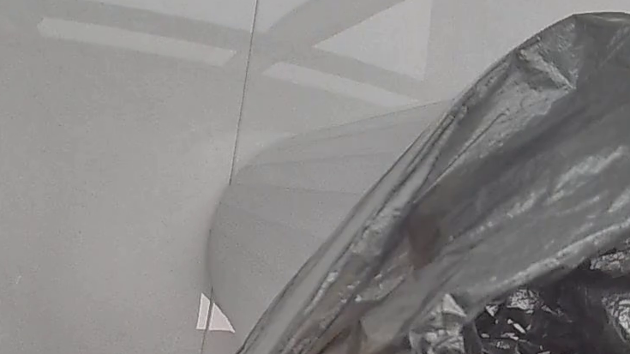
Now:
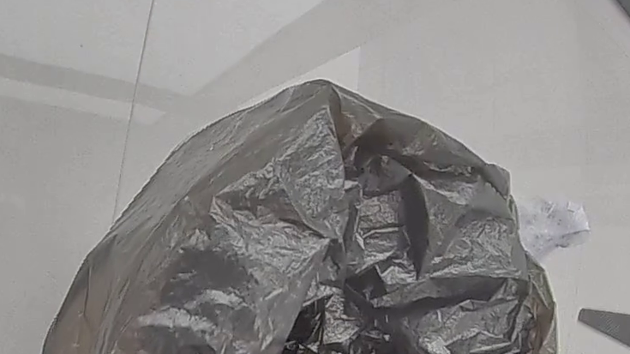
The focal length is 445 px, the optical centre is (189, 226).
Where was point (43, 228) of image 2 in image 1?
[139, 177]
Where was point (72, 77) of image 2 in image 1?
[166, 11]
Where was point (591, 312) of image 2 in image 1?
out of view
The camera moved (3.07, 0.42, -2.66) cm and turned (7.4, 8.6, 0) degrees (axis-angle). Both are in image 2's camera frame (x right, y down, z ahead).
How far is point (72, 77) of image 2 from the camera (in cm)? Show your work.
Same point in image 1: (166, 11)
Lens distortion: too large to triangulate
Estimated depth ≈ 33.9 cm
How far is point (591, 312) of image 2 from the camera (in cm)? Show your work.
Same point in image 1: out of view, so can't triangulate
Estimated depth ≈ 59.2 cm
